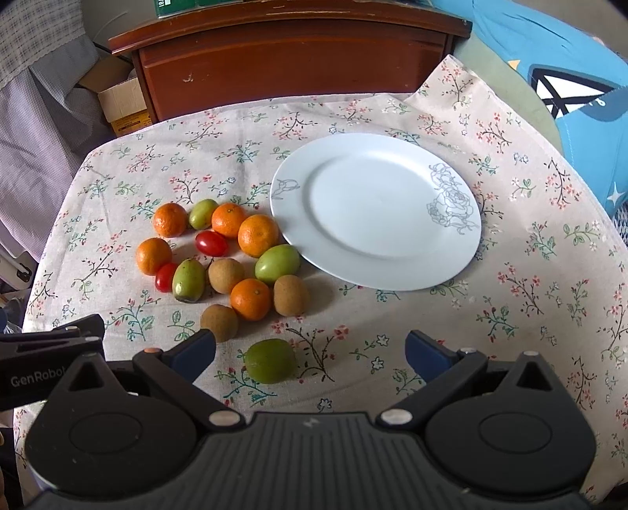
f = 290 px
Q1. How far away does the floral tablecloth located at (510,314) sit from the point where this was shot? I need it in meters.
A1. About 0.205 meters from the camera.

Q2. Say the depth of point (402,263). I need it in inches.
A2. It's about 8.9 inches away.

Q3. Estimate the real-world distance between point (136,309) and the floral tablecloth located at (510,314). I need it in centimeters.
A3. Just about 31.5 centimeters.

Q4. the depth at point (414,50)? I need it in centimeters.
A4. 31.6 centimeters from the camera.

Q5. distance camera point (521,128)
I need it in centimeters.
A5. I'd say 24.1 centimeters.

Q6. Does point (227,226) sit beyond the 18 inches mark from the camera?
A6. No.

